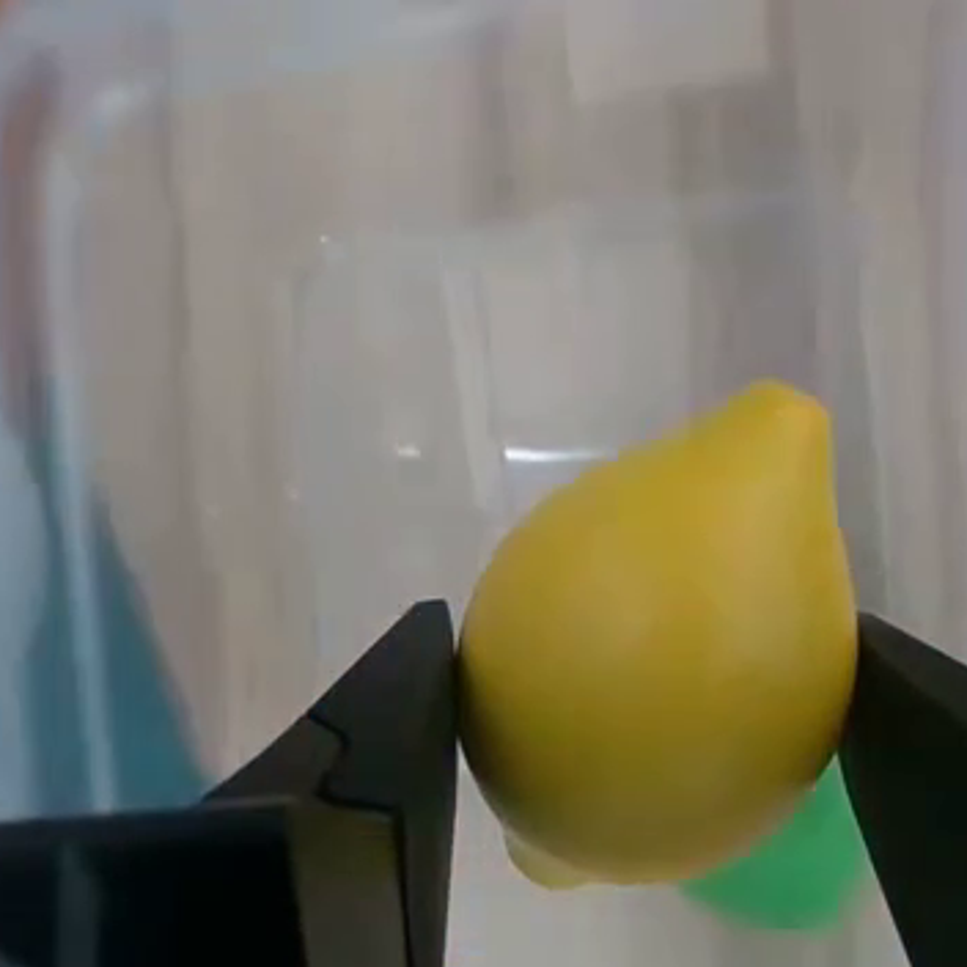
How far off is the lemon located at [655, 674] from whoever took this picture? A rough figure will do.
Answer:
Around 9 cm.
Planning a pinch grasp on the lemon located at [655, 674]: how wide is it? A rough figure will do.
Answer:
About 4 cm, judging by the image.
